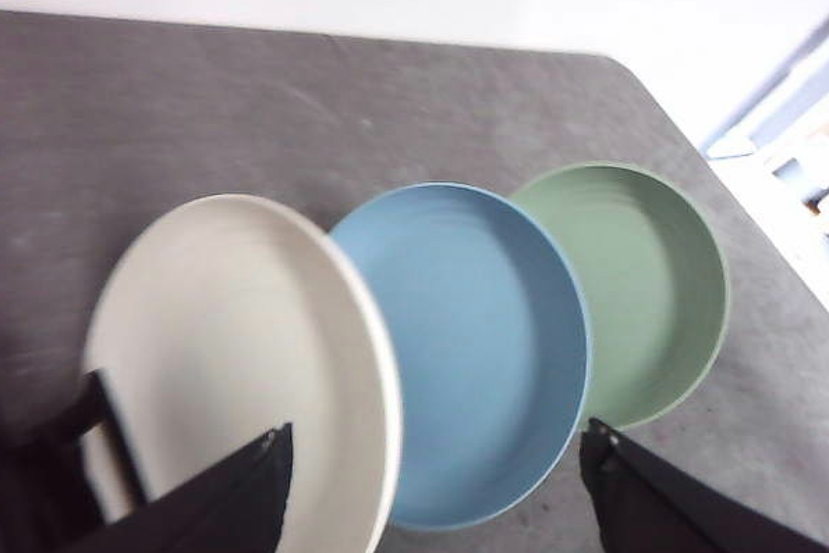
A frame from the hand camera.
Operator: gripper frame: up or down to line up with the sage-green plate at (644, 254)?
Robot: down
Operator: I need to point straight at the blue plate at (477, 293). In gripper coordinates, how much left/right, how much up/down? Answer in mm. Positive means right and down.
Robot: 23, 52
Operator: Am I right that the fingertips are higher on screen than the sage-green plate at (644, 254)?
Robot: no
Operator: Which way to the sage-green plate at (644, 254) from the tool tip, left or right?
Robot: right
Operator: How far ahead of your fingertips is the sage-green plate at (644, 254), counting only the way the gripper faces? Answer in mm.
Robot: 340
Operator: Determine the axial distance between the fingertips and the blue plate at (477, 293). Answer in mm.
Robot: 253
